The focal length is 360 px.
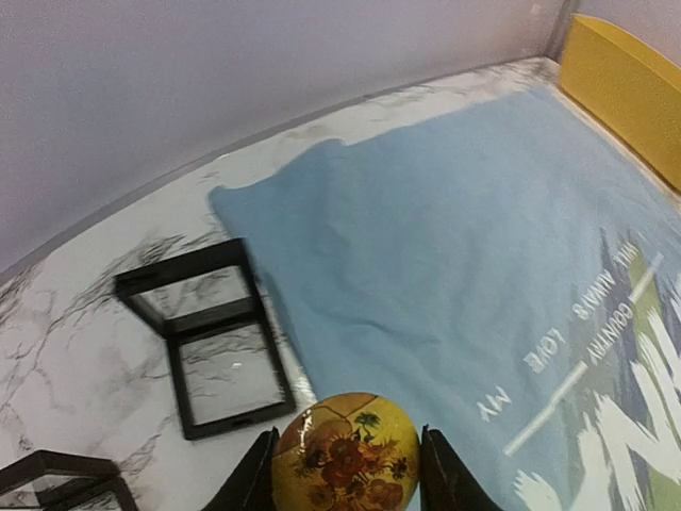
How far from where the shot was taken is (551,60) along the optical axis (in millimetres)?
527

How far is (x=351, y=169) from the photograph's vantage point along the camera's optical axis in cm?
30.2

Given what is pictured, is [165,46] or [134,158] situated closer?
[165,46]

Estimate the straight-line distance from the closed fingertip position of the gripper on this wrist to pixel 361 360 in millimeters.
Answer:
116

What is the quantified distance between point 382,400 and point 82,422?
0.701 feet

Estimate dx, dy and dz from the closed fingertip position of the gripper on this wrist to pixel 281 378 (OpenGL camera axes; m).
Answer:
(-0.040, -0.015, -0.111)

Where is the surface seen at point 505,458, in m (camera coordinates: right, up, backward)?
(0.095, -0.117, -0.180)

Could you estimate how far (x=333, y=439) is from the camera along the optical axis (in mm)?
81

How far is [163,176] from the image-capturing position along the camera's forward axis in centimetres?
29.8

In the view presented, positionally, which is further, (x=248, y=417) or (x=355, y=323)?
(x=355, y=323)

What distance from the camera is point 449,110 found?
0.371 metres

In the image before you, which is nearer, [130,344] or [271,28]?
[130,344]

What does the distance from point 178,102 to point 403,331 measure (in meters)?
0.263

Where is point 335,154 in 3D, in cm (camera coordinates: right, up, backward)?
(-1.0, 9.7, -31.2)

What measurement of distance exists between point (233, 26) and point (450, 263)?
263mm

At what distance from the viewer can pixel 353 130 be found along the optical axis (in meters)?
0.336

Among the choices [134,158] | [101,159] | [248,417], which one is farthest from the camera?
[134,158]

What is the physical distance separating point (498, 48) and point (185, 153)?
1.616 ft

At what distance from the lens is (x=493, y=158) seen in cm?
32.6

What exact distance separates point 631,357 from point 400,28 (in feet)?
1.317

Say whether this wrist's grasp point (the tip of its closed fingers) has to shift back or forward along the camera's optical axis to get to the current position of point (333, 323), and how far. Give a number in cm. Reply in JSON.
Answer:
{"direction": "forward", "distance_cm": 12.8}

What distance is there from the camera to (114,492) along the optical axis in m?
0.149

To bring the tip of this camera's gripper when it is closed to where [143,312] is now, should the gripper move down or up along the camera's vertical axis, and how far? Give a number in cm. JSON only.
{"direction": "up", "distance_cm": 2.7}

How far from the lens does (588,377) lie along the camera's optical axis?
0.683 ft

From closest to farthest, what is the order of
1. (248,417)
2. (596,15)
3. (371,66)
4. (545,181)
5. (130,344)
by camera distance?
1. (248,417)
2. (130,344)
3. (545,181)
4. (371,66)
5. (596,15)

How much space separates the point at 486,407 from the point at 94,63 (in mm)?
366

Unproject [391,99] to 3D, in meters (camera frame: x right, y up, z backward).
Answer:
(0.050, 0.184, -0.375)
